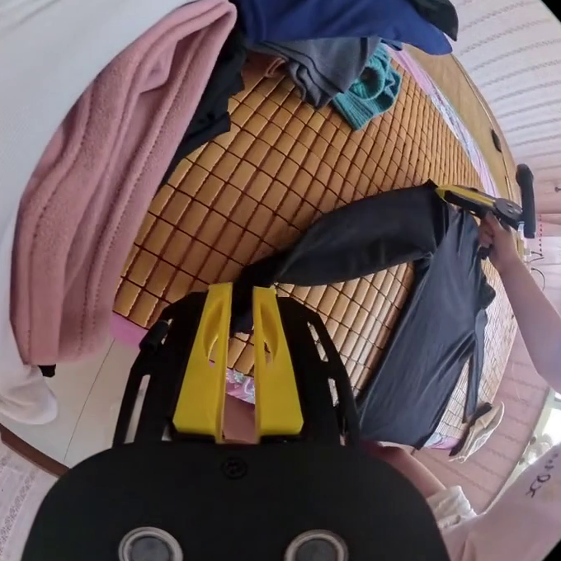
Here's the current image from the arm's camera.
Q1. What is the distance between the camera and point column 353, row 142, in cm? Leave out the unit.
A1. 32.4

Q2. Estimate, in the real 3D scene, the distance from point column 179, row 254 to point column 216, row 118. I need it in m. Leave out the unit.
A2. 0.140

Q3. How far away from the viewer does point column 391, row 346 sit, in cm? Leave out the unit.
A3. 36.9

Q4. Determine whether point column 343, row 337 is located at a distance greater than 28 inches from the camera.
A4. no

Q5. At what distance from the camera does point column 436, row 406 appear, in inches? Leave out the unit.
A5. 19.6

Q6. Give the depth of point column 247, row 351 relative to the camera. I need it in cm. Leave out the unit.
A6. 26.6

